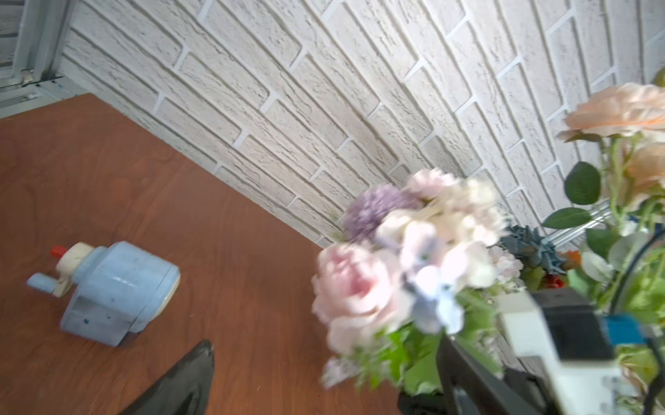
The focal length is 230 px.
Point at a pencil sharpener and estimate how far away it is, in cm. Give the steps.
Position in the image: (125, 281)
Opposite edges: (78, 335), (122, 241)
Apparent size = √((122 − 78)² + (335 − 241)²) = 104 px
Physical size ≈ 9.1 cm
Depth = focal length × physical size / apparent size = 230 × 9.1 / 104 = 20.1 cm
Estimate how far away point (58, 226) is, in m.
0.26
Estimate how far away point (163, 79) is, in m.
0.42
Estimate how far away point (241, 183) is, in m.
0.55
